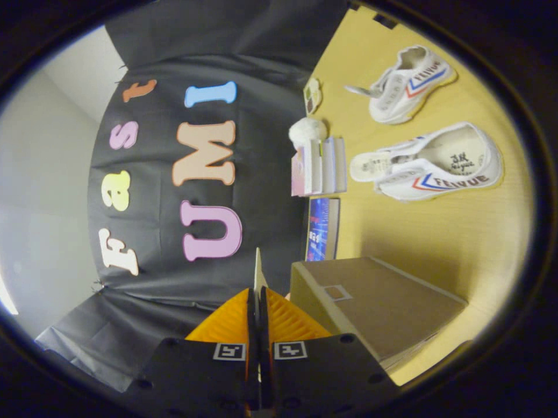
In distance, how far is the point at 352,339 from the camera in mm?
62

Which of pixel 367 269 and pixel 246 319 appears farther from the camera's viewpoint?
pixel 367 269

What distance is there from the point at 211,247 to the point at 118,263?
26.11 inches

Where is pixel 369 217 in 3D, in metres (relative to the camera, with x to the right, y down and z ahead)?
(0.201, 0.021, 0.389)

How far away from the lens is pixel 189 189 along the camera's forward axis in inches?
32.88

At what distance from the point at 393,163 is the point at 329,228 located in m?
0.314

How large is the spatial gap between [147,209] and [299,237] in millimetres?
791

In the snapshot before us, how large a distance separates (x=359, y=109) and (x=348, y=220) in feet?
1.082

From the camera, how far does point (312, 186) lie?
492mm

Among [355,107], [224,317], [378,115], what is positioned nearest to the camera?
[224,317]

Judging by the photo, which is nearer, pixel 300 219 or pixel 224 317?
pixel 224 317

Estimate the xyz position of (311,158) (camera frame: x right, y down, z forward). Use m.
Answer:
(0.088, -0.154, 0.492)

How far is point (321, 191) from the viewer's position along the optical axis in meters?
0.493

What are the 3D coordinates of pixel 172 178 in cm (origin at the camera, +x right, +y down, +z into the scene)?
(-51.6, -17.9, 82.4)

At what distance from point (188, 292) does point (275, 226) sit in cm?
63.2

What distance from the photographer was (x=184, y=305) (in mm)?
835

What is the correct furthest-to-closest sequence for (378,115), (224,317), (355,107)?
1. (355,107)
2. (378,115)
3. (224,317)

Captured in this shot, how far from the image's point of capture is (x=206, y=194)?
84.4 centimetres

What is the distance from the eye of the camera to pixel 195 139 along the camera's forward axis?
0.826 meters

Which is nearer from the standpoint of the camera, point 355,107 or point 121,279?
point 355,107

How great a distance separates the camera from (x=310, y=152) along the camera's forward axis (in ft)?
1.620

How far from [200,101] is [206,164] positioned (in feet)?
1.444

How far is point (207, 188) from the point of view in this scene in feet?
2.767
